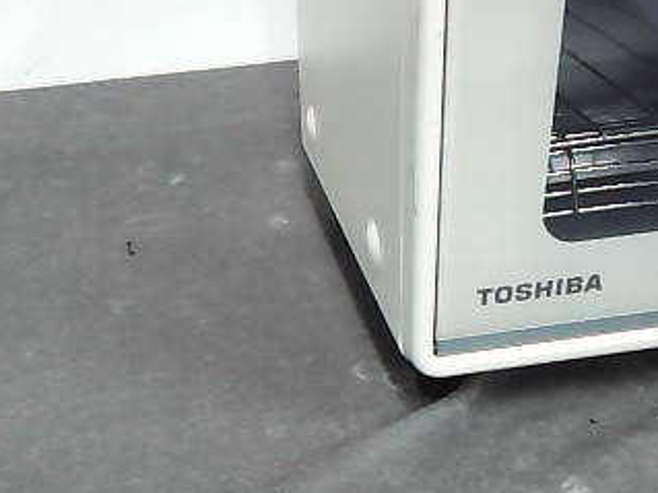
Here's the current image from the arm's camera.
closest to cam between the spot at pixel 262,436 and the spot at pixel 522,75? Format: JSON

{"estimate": "spot at pixel 522,75"}

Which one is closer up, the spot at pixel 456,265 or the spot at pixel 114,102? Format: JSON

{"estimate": "spot at pixel 456,265"}

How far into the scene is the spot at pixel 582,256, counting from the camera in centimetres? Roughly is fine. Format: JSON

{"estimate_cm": 31}

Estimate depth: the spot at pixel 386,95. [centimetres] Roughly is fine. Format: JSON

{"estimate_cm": 30}

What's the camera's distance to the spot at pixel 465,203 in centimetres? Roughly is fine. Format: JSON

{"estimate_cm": 29}

